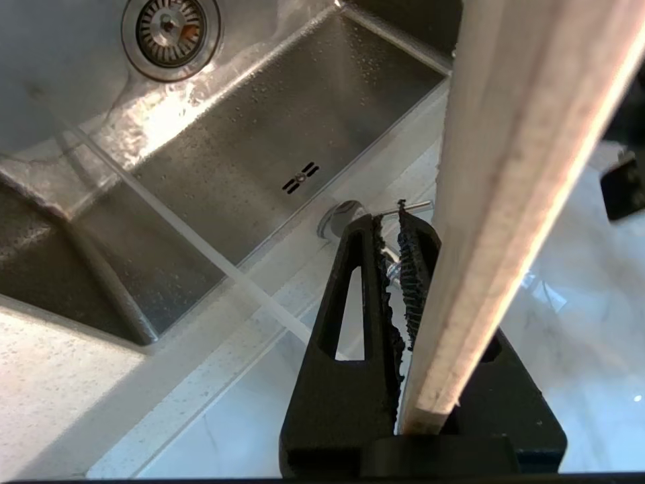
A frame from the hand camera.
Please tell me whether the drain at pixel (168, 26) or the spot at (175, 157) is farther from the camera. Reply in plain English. Between the drain at pixel (168, 26) and the spot at (175, 157), the one lying at greater depth is the spot at (175, 157).
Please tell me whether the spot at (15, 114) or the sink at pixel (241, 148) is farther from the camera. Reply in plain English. Between the spot at (15, 114) and the sink at pixel (241, 148), the one lying at greater depth is the sink at pixel (241, 148).
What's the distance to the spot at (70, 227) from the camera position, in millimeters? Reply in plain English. The spot at (70, 227) has a depth from the camera of 533 mm.
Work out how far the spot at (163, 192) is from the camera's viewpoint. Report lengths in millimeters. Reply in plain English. Measured from the camera, the spot at (163, 192) is 541 mm away.
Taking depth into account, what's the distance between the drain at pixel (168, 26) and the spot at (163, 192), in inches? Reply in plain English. distance from the drain at pixel (168, 26) to the spot at (163, 192) is roughly 7.4 in
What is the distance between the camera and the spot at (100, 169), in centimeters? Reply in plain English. From where the picture was taken, the spot at (100, 169) is about 53.4 cm away.
